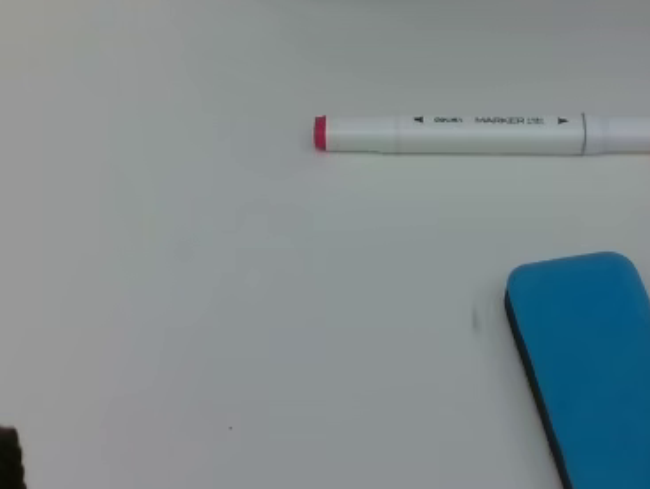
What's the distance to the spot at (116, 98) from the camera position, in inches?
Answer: 19.0 in
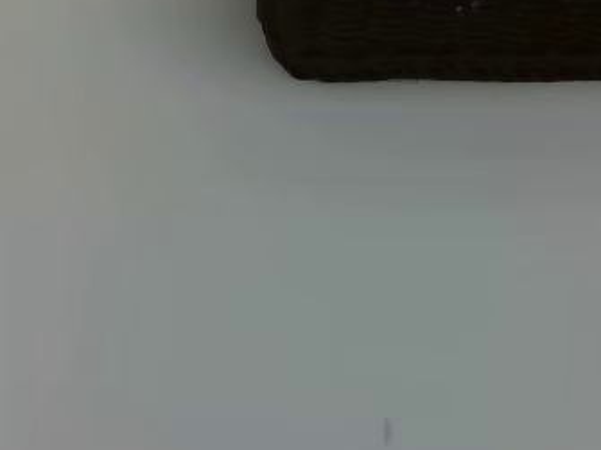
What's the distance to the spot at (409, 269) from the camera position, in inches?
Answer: 18.8 in
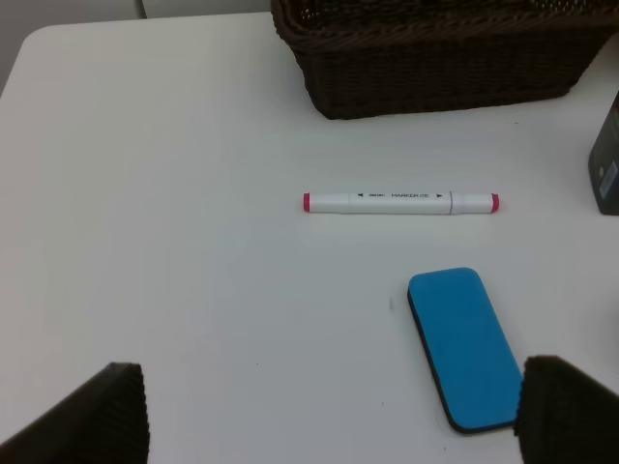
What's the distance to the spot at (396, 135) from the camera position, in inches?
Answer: 20.2 in
